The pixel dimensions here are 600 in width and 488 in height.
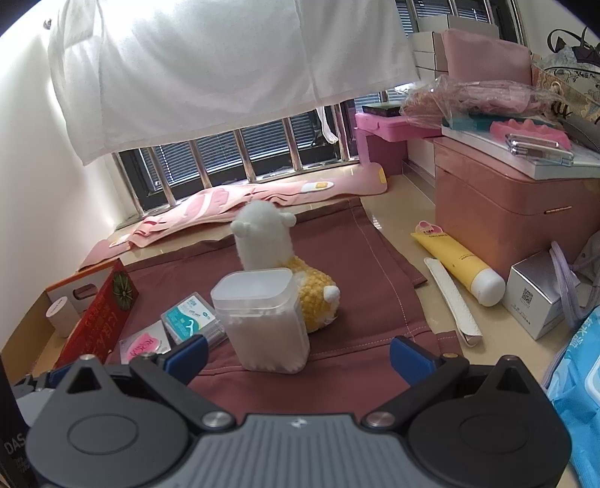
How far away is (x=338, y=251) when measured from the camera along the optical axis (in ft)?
1.21

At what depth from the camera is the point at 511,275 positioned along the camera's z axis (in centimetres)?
20.9

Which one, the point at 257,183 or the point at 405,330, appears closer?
the point at 405,330

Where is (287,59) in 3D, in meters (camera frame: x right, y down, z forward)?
(-0.029, -0.485, 0.505)

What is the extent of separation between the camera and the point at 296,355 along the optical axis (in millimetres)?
224

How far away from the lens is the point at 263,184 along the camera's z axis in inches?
27.21

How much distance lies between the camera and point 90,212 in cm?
70.0

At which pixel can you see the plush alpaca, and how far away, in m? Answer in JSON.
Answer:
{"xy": [277, 258], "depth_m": 0.266}

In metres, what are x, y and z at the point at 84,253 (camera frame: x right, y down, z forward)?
(-0.658, -0.054, 0.665)

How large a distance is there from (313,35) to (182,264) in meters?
0.57

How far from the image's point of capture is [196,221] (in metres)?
0.56

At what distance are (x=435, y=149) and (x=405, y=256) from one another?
0.490 feet

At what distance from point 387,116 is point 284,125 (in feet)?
0.96

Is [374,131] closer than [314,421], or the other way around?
[314,421]

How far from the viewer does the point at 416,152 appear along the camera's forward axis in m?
0.49

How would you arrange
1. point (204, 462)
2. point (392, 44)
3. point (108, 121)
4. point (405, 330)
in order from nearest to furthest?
point (204, 462) → point (405, 330) → point (392, 44) → point (108, 121)

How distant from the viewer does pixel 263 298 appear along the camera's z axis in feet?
0.66

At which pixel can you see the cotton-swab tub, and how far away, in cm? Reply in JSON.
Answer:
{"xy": [262, 322], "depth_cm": 20.6}

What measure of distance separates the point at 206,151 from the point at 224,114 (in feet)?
0.71
